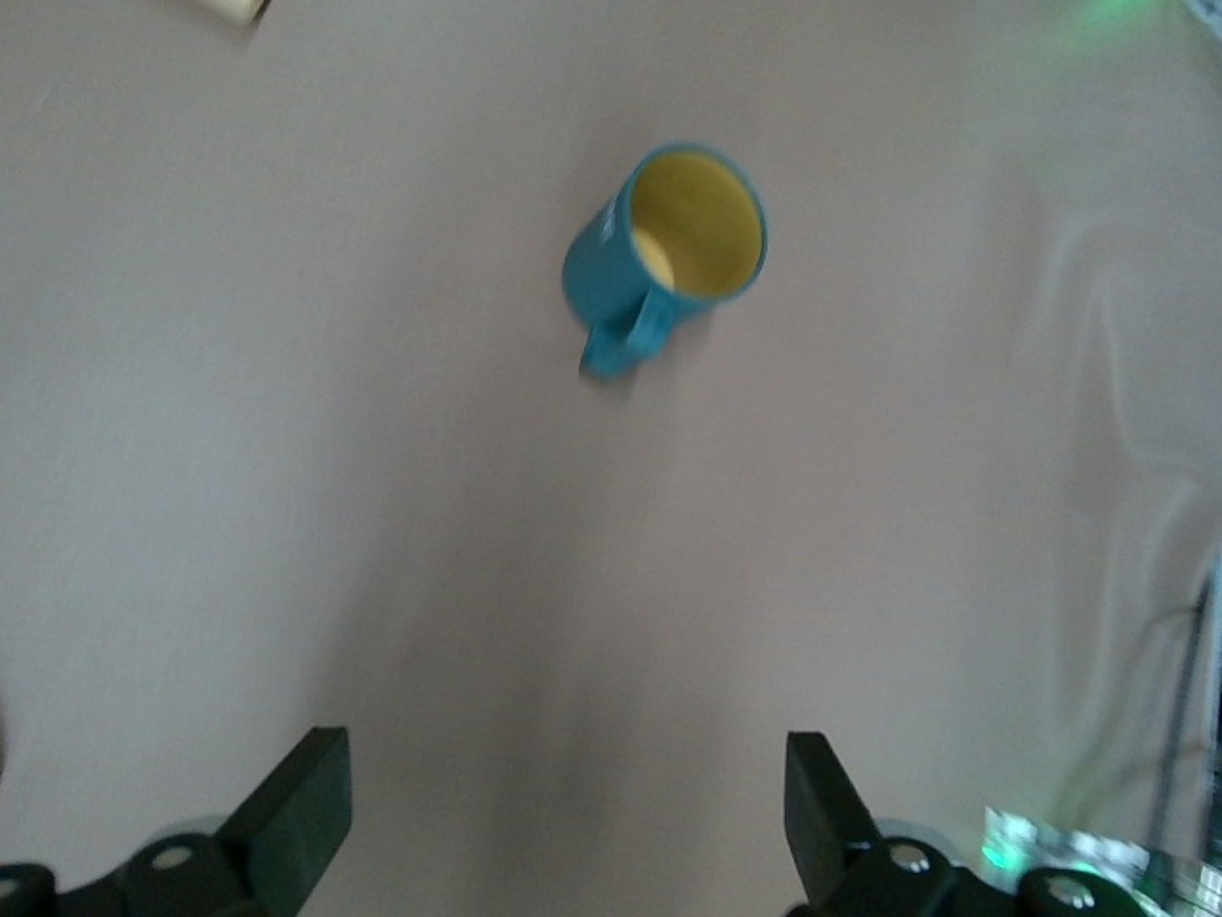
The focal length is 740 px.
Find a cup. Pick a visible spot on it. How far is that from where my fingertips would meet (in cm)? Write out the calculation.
Where the fingertips would meet: at (570, 746), depth: about 16.4 cm
Cup: at (676, 243), depth: about 43.4 cm
Forward = object depth - fingertip depth = 43.4 - 16.4 = 27.0 cm
Right of the fingertips: about 4.6 cm
Down from the fingertips: about -19.3 cm
Distance = sqrt(forward^2 + right^2 + down^2) = sqrt(27.0^2 + 4.6^2 + (-19.3)^2) = 33.5 cm
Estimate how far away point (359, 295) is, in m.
0.386
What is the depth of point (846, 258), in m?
0.528
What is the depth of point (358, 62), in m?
0.397
